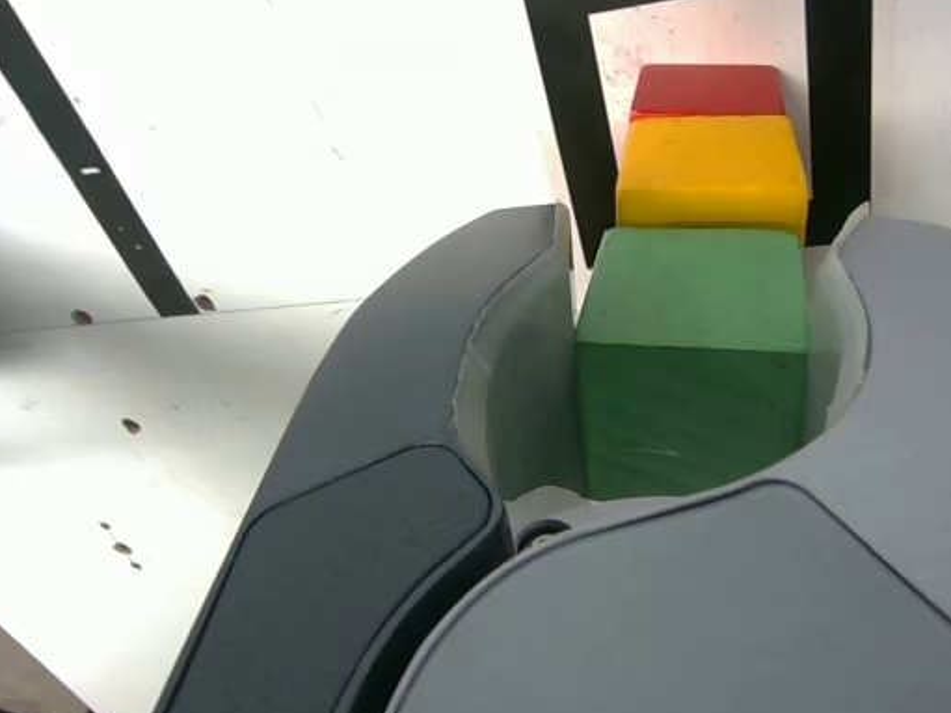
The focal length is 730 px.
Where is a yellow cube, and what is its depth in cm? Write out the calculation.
Position in the image: (695, 172)
Edges: (622, 164), (806, 180)
Size in the image = √((806 − 622)² + (180 − 164)²) = 185 px
True size ≈ 4.0 cm
Distance = focal length × true size / size in the image = 730 × 4.0 / 185 = 15.8 cm
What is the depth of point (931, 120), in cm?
21.7
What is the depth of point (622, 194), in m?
0.158
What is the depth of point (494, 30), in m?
0.221
